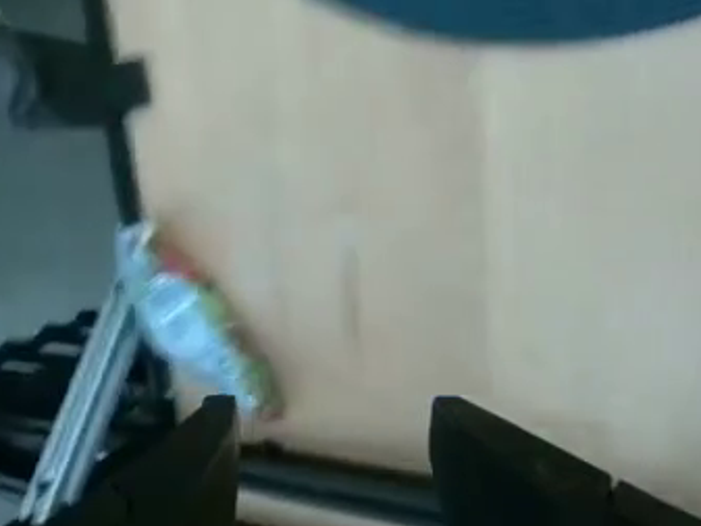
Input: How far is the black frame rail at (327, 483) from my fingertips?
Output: approx. 25.1 cm
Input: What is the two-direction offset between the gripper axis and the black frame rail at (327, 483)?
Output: right 1.9 cm, then down 15.3 cm
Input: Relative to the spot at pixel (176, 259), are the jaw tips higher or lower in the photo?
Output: lower
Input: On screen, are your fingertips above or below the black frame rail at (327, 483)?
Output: above
